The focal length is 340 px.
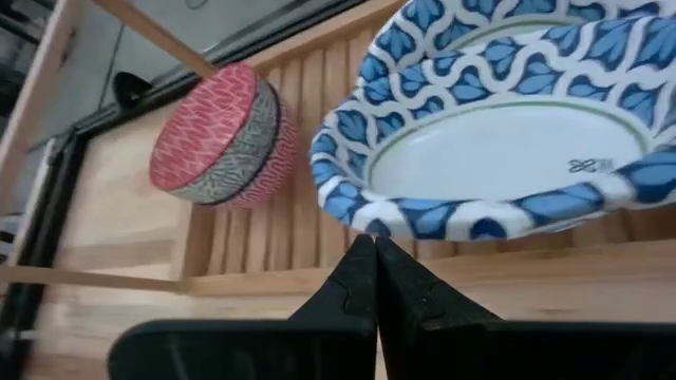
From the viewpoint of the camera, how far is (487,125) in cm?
21.1

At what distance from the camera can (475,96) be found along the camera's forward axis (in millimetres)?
220

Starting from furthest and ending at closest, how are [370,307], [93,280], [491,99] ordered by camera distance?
[93,280]
[491,99]
[370,307]

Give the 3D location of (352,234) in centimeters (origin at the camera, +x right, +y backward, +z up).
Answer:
(0.5, -27.2, -3.3)

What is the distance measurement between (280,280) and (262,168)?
0.298 ft

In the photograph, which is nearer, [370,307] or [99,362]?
[370,307]

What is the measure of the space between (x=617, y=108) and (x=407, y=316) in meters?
0.177

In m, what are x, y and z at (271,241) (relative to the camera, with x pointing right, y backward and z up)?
(-0.067, -0.313, -0.044)

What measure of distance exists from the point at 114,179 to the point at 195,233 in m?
0.264

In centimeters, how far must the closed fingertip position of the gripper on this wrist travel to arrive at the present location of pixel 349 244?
16.3

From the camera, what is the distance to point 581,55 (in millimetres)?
189

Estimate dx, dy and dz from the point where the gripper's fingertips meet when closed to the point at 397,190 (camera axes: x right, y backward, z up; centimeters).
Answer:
(1.9, -8.9, 2.0)

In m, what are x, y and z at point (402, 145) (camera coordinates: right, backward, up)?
(0.038, -0.224, 0.032)

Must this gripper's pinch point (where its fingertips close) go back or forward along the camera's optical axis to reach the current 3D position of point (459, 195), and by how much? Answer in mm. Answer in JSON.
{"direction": "forward", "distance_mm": 73}

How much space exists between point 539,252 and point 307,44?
28.3cm

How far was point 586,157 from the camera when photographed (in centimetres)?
16.3

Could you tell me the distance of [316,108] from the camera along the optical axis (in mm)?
335

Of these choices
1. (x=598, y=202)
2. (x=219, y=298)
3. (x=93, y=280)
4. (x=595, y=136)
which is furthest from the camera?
(x=219, y=298)

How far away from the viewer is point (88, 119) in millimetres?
597

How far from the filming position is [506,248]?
214 millimetres

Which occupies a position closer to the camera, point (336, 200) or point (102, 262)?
point (336, 200)

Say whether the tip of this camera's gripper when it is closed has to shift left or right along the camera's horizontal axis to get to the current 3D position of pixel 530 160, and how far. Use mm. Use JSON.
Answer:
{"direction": "right", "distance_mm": 87}

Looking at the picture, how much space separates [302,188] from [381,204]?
7.87 inches

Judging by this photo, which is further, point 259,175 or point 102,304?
point 102,304

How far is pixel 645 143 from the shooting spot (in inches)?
5.88

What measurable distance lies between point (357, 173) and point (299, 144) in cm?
15.5

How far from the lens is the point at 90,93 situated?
331.3cm
